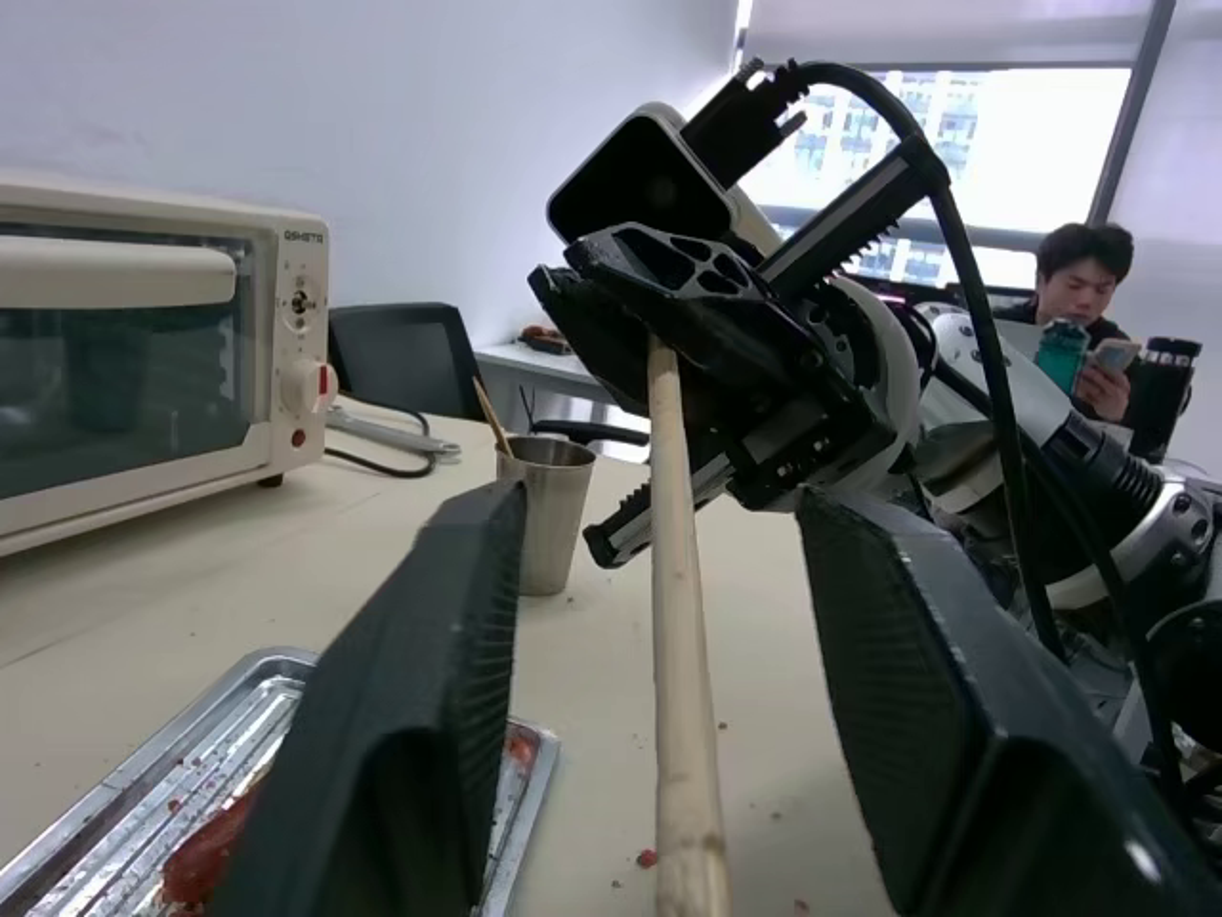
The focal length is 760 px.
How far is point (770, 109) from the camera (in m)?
0.202
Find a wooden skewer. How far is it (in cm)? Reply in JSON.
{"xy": [694, 877], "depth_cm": 6.5}
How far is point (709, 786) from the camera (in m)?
0.072
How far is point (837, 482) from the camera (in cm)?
19.9
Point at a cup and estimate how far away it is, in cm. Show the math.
Pixel: (554, 467)
Endpoints: (546, 438), (546, 595)
Apparent span = 595 - 438 = 157 px
Actual span ≈ 10.2 cm
Depth = focal length × actual span / apparent span = 760 × 10.2 / 157 = 49.4 cm
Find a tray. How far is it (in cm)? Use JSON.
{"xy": [96, 864], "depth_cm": 22.9}
